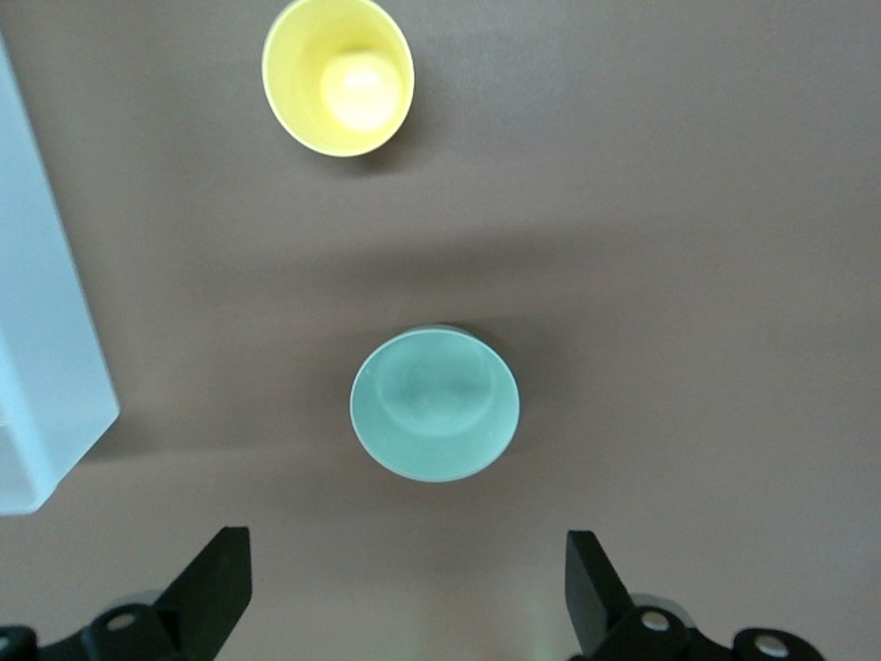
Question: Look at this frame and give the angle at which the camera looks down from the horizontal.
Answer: 69°

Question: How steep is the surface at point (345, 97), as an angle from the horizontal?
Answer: 3°

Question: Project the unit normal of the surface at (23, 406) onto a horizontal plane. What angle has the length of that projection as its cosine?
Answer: 6°

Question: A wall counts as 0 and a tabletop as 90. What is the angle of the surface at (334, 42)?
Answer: 23°

